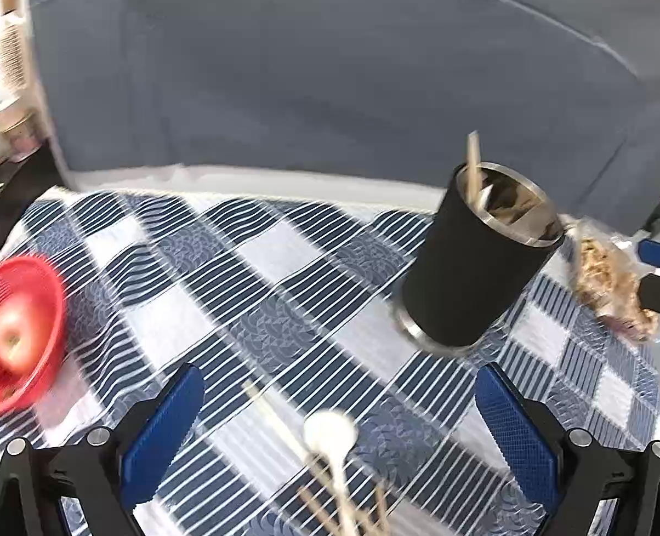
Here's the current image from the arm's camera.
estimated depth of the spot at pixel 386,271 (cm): 38.5
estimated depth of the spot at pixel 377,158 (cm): 45.7
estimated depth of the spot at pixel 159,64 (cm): 33.4
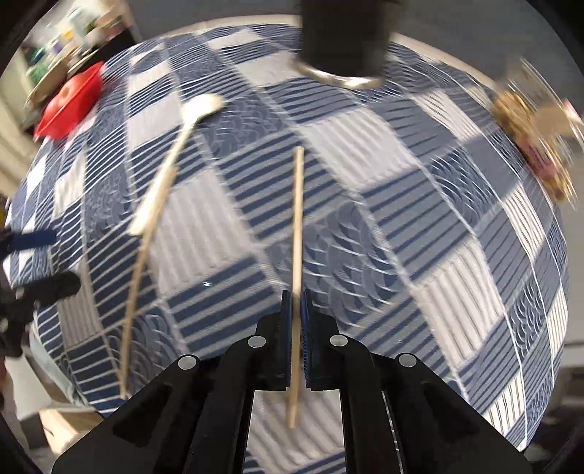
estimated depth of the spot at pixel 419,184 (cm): 15.1
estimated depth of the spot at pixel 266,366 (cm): 7.2
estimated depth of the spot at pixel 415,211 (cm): 14.5
